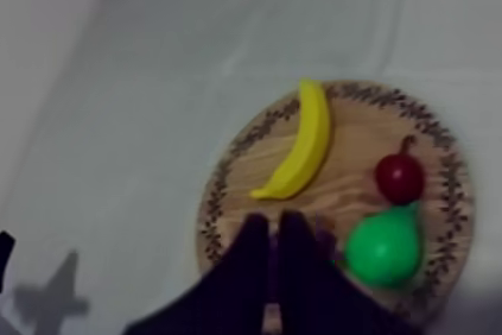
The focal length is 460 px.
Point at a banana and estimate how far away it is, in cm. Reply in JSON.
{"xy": [302, 143], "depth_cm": 48.7}
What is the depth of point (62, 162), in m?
0.74
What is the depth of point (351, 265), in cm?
39.2
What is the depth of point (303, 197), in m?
0.50
